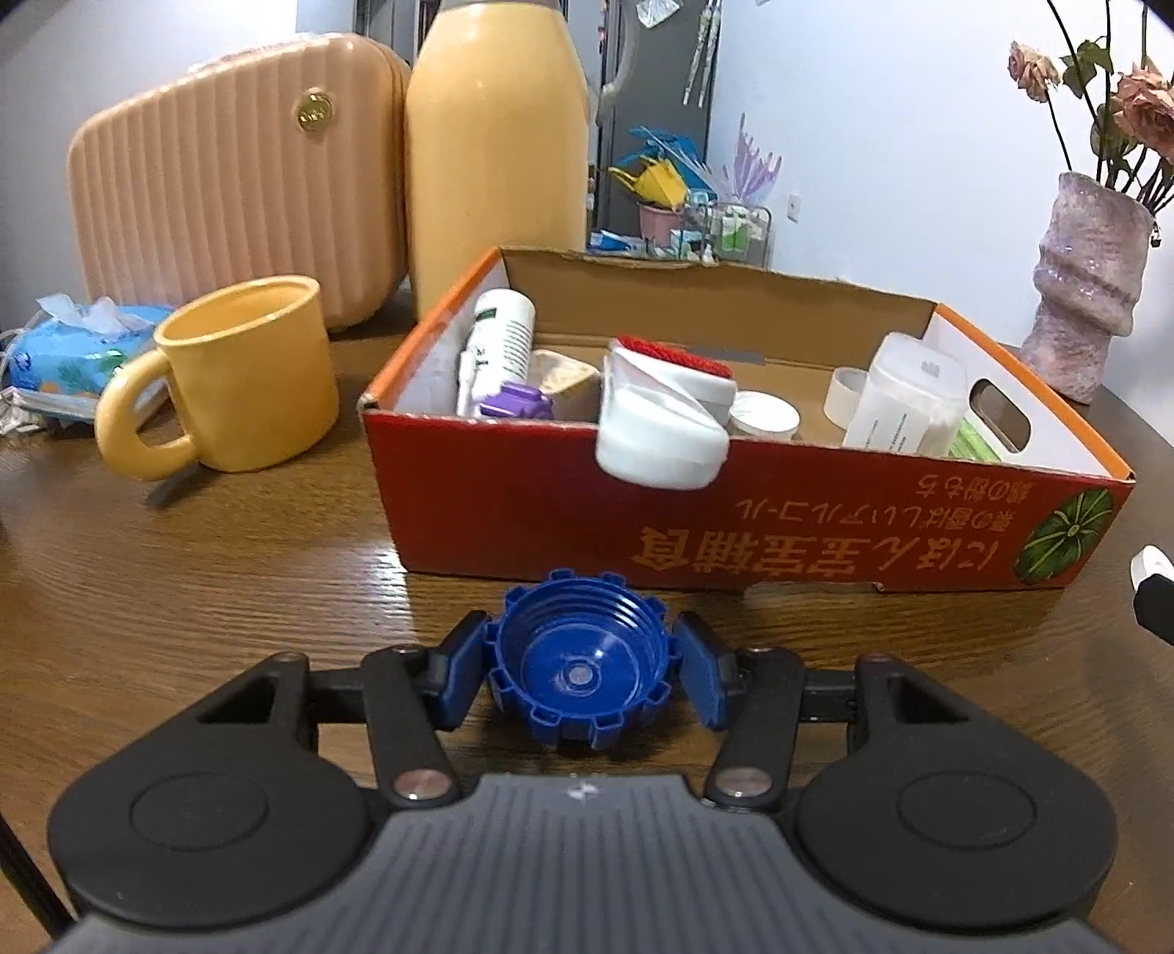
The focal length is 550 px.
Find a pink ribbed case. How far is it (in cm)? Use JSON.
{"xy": [202, 187], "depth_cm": 28.3}
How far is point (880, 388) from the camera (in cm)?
17.7
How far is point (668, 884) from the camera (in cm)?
4.4
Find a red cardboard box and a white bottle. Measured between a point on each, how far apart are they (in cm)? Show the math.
Red cardboard box: at (478, 498), depth: about 17.3 cm
White bottle: at (503, 316), depth: about 23.7 cm
Offset across the image: about 8.1 cm
Depth offset = 23.7 - 17.3 = 6.4 cm
Straight-line distance = sqrt(offset across the image^2 + depth offset^2) = sqrt(8.1^2 + 6.4^2) = 10.3 cm
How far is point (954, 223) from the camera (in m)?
0.825
